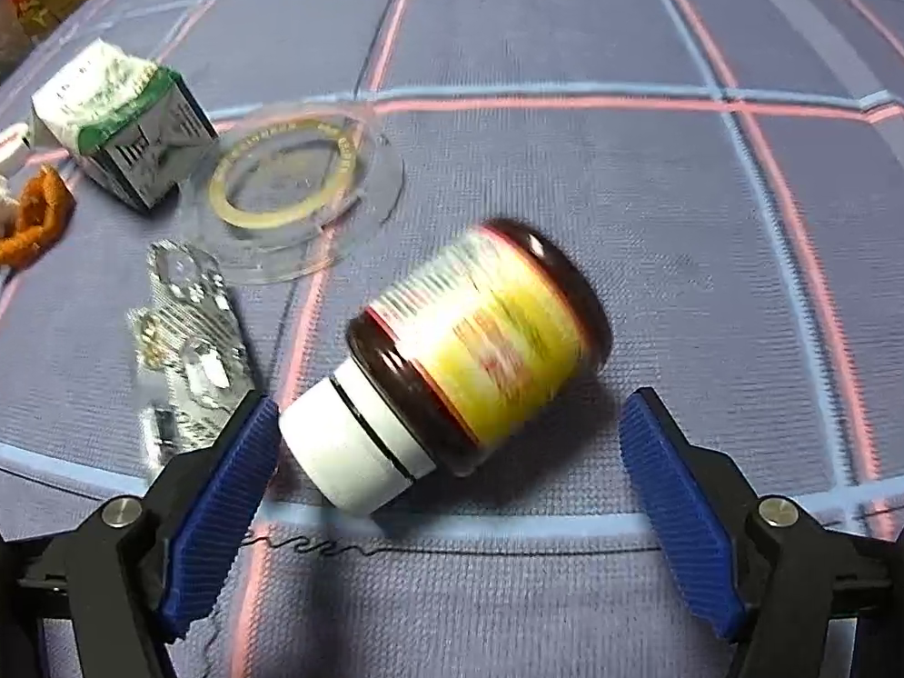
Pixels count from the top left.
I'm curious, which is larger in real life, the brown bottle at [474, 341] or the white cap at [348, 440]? the brown bottle
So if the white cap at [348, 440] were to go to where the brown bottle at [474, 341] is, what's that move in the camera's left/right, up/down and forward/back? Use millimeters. 23 millimeters to the right, 18 millimeters up, 3 millimeters forward
